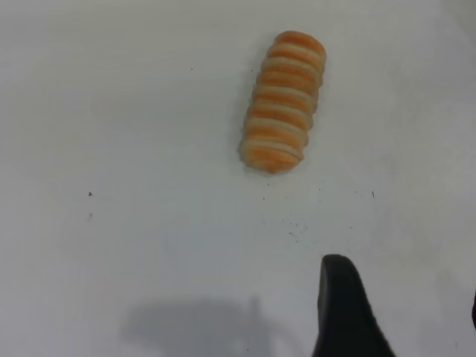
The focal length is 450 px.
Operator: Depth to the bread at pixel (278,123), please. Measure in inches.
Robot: around 16.6 in
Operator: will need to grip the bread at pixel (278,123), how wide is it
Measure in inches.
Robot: around 2.4 in
